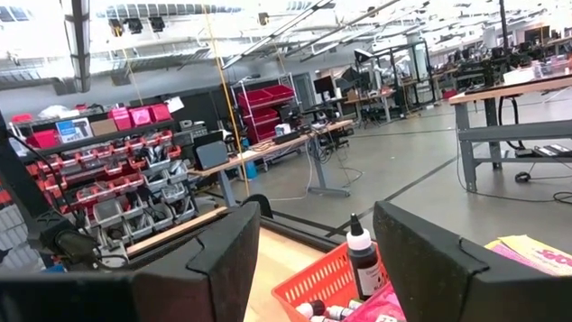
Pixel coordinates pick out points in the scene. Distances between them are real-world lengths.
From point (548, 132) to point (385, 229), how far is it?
102.45 inches

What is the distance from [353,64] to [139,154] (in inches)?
186.30

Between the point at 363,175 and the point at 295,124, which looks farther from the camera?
the point at 363,175

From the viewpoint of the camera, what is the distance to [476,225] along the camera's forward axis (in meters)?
1.975

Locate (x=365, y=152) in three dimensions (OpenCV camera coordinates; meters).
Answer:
(1.293, -0.131, 4.722)

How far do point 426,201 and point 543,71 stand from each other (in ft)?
4.194

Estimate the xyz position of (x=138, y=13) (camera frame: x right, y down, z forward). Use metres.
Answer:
(-1.888, -1.882, 3.722)

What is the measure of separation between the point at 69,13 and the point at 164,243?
3526 millimetres

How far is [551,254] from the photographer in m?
0.194

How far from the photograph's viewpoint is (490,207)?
7.005ft

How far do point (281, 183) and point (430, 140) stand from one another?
236.0 cm

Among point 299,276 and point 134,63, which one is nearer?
point 299,276

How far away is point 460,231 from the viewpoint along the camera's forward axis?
1954 mm

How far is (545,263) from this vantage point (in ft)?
0.608

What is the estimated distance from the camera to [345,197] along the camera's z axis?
3.087m

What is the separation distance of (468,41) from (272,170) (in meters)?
4.109

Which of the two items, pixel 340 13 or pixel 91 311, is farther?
pixel 340 13

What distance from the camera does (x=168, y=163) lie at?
2219 millimetres

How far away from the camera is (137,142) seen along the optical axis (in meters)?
2.122

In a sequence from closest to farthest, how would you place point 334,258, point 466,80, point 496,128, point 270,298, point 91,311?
1. point 91,311
2. point 334,258
3. point 270,298
4. point 496,128
5. point 466,80

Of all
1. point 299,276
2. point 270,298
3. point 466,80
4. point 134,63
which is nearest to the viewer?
point 299,276

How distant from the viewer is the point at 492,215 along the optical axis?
203.6 cm

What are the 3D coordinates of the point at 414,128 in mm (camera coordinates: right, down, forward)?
(2367, -598, 5349)
